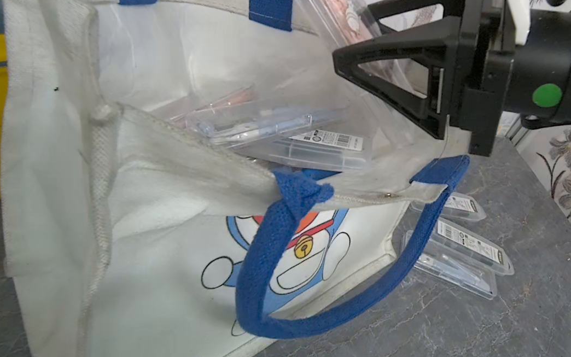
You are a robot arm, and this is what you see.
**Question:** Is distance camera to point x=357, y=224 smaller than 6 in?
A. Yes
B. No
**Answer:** B

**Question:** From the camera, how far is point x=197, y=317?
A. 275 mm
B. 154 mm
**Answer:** A

